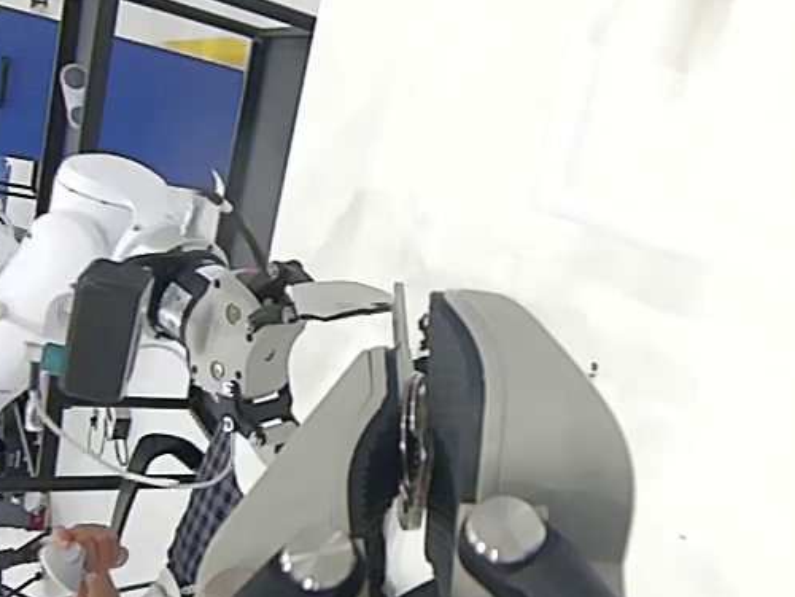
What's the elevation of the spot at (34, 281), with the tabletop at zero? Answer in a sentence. Its height is 252 mm.
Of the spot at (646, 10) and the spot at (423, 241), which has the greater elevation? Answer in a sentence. It's the spot at (646, 10).
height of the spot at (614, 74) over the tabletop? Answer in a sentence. It's 31 mm up.
